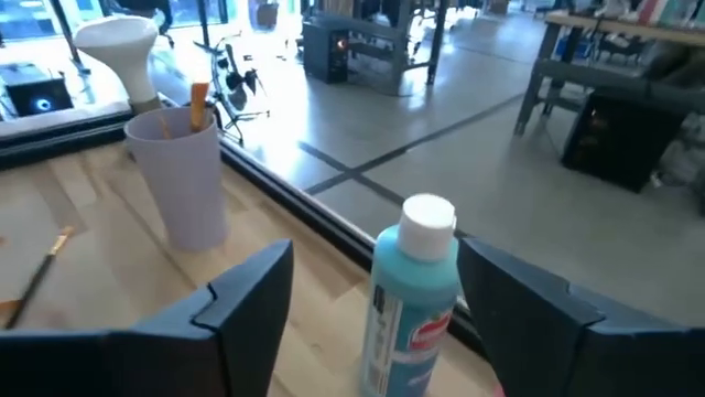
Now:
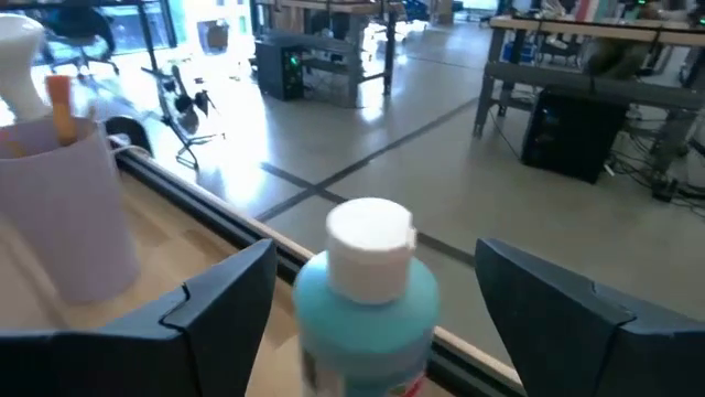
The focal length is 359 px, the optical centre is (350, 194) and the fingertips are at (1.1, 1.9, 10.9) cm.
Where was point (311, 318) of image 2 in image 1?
[385, 263]
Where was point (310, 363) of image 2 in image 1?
[379, 293]
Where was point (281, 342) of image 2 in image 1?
[338, 295]
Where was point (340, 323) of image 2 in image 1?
[404, 269]
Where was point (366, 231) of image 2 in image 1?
[428, 216]
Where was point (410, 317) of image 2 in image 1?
[447, 271]
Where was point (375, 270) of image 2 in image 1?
[428, 240]
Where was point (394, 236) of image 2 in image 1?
[443, 221]
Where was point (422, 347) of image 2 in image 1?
[452, 293]
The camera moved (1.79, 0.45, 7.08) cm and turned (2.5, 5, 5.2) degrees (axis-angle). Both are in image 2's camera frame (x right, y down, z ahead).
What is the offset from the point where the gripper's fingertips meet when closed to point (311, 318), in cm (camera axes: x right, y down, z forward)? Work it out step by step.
In image 1: (385, 263)
Lens distortion: small
Corrected for the turn = (385, 263) rotated by (-2.5, -5, -5.2) degrees = (361, 277)
Disparity in x = 361 − 311 = 50 px
Pixels from centre = 361 − 350 = 11 px
Depth = (focal length × move right − pixels from centre × move ahead) / disparity = (359 × 1.79 − 11 × 7.08) / 50 = (642.61 − 77.88) / 50 = 564.73 / 50 = 11.3 cm
Right of the camera = (x − centre x) × depth / focal length = (311 − 350) × 11.3 / 359 = -1.2 cm
Down from the camera = (y − centre y) × depth / focal length = (318 − 194) × 11.3 / 359 = 3.9 cm
From the fingertips = (right, down, depth) − fingertips = (-1.2, 3.9, 11.3) − (1.1, 1.9, 10.9) = (-2.3, 2.0, 0.4) cm
Is that point where the fingertips would close? no
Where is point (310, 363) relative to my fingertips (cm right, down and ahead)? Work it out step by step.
In image 1: (379, 293)
Lens distortion: small
Corrected for the turn = (379, 293) rotated by (-2.5, -5, -5.2) degrees = (357, 308)
Disparity in y = 308 − 363 = -55 px
Pixels from centre = 308 − 194 = 114 px
Depth = (focal length × move down − pixels from centre × move ahead) / disparity = (359 × 0.45 − 114 × 7.08) / (-55) = (161.55 − 807.12) / (-55) = -645.57 / (-55) = 11.7 cm
Right of the camera = (x − centre x) × depth / focal length = (310 − 350) × 11.7 / 359 = -1.3 cm
Down from the camera = (y − centre y) × depth / focal length = (363 − 194) × 11.7 / 359 = 5.5 cm
From the fingertips = (right, down, depth) − fingertips = (-1.3, 5.5, 11.7) − (1.1, 1.9, 10.9) = (-2.4, 3.6, 0.8) cm
Is that point where the fingertips would close? no
